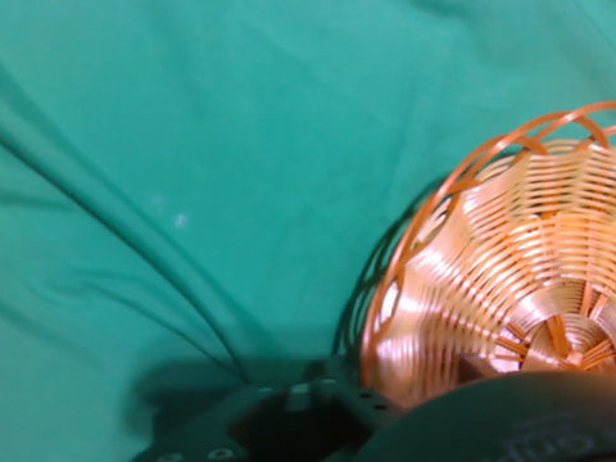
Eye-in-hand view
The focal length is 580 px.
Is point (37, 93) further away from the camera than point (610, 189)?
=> no
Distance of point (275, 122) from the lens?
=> Estimated at 24.1 centimeters.
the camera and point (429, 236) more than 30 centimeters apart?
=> no
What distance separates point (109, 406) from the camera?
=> Roughly 21.7 centimeters from the viewpoint.
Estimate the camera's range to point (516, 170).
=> Somewhere near 23.2 centimeters.
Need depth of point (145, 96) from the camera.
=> Roughly 22.9 centimeters from the viewpoint.
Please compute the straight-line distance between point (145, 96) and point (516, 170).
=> Estimated: 15.0 centimeters.
